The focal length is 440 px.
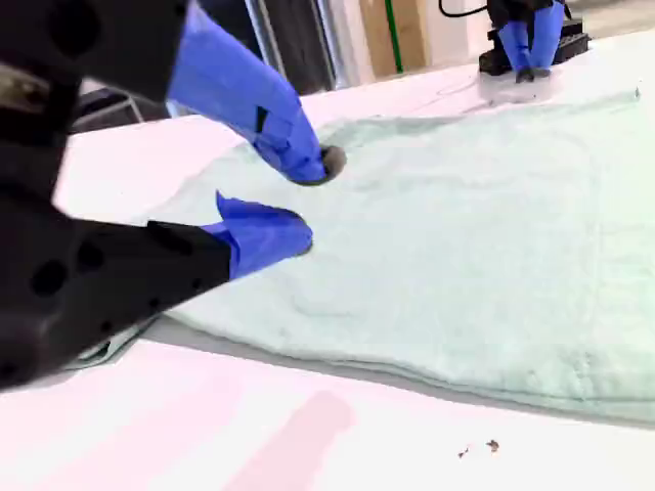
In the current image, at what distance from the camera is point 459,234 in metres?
0.19

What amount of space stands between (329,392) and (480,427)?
0.04 meters

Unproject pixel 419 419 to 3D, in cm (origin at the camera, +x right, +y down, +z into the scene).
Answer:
(1.8, 5.2, 11.5)

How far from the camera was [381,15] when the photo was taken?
200.0 cm

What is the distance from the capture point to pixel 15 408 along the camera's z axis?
162 millimetres

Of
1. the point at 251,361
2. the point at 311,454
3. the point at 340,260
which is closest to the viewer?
the point at 311,454

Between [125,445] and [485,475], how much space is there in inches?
4.03

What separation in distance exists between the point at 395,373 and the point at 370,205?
130 millimetres

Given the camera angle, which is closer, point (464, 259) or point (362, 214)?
point (464, 259)

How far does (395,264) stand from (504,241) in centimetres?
4.5

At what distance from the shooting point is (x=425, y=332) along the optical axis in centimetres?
14.2

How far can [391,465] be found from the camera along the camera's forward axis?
10.6cm

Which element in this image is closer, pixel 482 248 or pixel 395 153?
pixel 482 248

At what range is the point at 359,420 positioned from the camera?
0.12 m

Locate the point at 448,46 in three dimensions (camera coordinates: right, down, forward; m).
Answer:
(0.480, -1.024, 2.179)

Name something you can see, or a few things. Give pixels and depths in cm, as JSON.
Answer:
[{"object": "cloth", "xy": [461, 235], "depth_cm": 19.1}]

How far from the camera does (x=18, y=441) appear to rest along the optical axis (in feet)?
0.48

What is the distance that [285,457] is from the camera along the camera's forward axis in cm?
11.5
